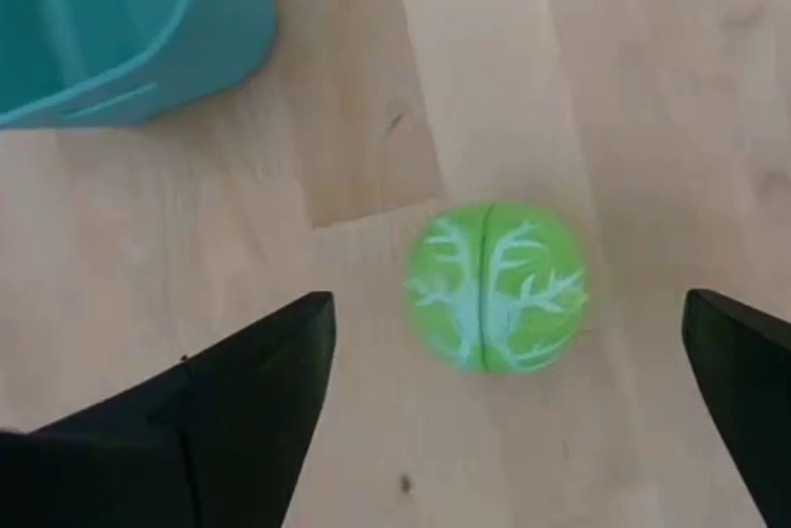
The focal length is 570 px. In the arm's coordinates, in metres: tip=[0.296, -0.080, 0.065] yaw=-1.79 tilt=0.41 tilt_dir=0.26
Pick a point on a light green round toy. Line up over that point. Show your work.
Light green round toy: at (495, 293)
Where the gripper would land: (523, 288)
Error right in the image ~ -0.007 m
Error up in the image ~ -0.001 m
Image right, in the arm's axes = (cos(yaw), sin(yaw)) = (cos(-1.79), sin(-1.79)) = (-0.217, -0.976)
Image up, in the arm's axes = (-sin(yaw), cos(yaw)) = (0.976, -0.217)
Move = error right * image right + error up * image up = -0.007 * (-0.217, -0.976) + (-0.001) * (0.976, -0.217) = (0.001, 0.007) m
New position = tip + move = (0.296, -0.080) + (0.001, 0.007) = (0.297, -0.073) m
Distance to move = sqrt(0.001**2 + 0.007**2) = 0.007 m
Lined up before the move (within 0.02 m)? 0.007 < 0.02, so yes
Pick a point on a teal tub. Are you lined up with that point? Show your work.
Teal tub: at (86, 6)
Where the gripper would land: (523, 288)
Error right in the image ~ -0.167 m
Error up in the image ~ 0.098 m
Image right, in the arm's axes = (cos(yaw), sin(yaw)) = (cos(-1.79), sin(-1.79)) = (-0.217, -0.976)
Image up, in the arm's axes = (-sin(yaw), cos(yaw)) = (0.976, -0.217)
Move = error right * image right + error up * image up = -0.167 * (-0.217, -0.976) + 0.098 * (0.976, -0.217) = (0.132, 0.142) m
New position = tip + move = (0.296, -0.080) + (0.132, 0.142) = (0.428, 0.062) m
Distance to move = sqrt(0.132**2 + 0.142**2) = 0.194 m
Lined up (within 0.02 m)? 0.194 >= 0.02, so no
